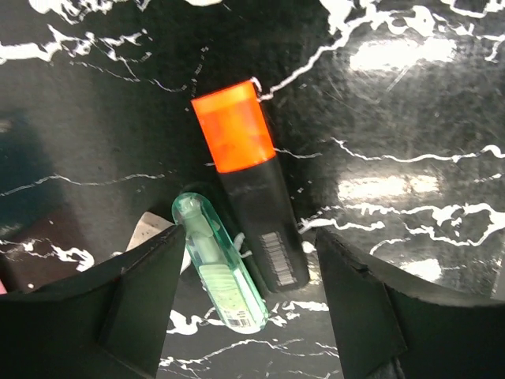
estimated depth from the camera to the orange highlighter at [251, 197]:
13.7 cm
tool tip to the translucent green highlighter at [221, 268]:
2.3 cm
